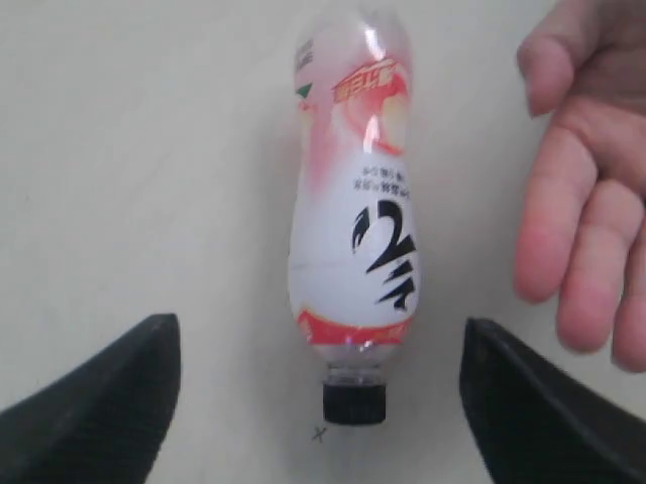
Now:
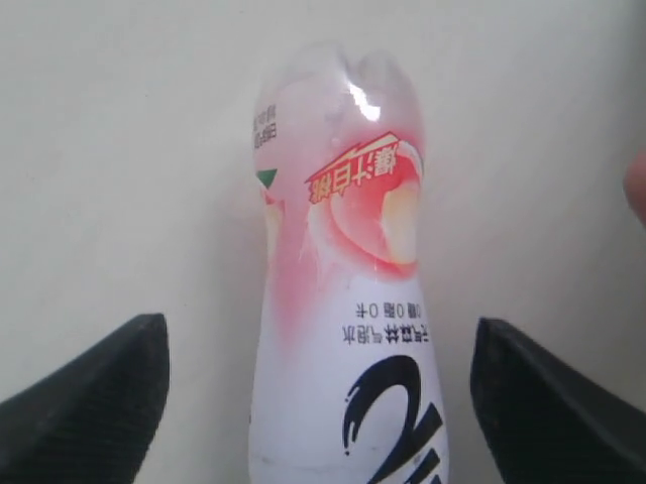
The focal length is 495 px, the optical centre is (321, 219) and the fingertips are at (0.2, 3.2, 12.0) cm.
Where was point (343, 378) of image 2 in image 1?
[352, 210]
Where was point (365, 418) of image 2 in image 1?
[367, 232]
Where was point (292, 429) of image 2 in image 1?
[318, 242]
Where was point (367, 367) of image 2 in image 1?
[368, 204]
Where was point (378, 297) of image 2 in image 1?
[377, 164]
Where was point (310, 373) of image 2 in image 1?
[331, 208]
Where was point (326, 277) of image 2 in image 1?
[343, 150]
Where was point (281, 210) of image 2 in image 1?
[314, 111]
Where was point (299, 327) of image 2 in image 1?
[324, 182]
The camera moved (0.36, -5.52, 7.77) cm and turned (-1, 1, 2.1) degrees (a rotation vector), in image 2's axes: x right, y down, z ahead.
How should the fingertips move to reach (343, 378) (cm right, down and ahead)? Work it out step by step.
In image 1: (352, 210)
Lens distortion: small
Without the rotation = (352, 210) rotated by (1, -1, -2.1) degrees = (343, 200)
Shift in y = 200 - 378 = -178 px
Pixels from centre = 200 - 219 = -19 px
Depth = (focal length * move down - pixels from centre * move ahead) / shift = (495 * (-5.52) - (-19) * 7.77) / (-178) = (-2732.4 - (-147.63)) / (-178) = -2584.77 / (-178) = 14.5 cm
Right of the camera = (x - centre x) * depth / focal length = (343 - 321) * 14.5 / 495 = 0.6 cm
Down from the camera = (y - centre y) * depth / focal length = (378 - 219) * 14.5 / 495 = 4.7 cm
From the fingertips = (right, down, depth) - fingertips = (0.6, 4.7, 14.5) - (0.2, 3.2, 12.0) = (0.4, 1.5, 2.5) cm
If I closed now, would that point be between the fingertips? no
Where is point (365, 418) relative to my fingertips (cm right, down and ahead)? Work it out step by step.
In image 1: (367, 232)
Lens distortion: small
Without the rotation = (367, 232) rotated by (1, -1, -2.1) degrees = (359, 222)
Shift in y = 222 - 418 = -196 px
Pixels from centre = 222 - 219 = 3 px
Depth = (focal length * move down - pixels from centre * move ahead) / shift = (495 * (-5.52) - 3 * 7.77) / (-196) = (-2732.4 - 23.31) / (-196) = -2755.71 / (-196) = 14.1 cm
Right of the camera = (x - centre x) * depth / focal length = (365 - 321) * 14.1 / 495 = 1.3 cm
Down from the camera = (y - centre y) * depth / focal length = (418 - 219) * 14.1 / 495 = 5.7 cm
From the fingertips = (right, down, depth) - fingertips = (1.3, 5.7, 14.1) - (0.2, 3.2, 12.0) = (1.1, 2.5, 2.1) cm
If I closed now, would that point be between the fingertips? no
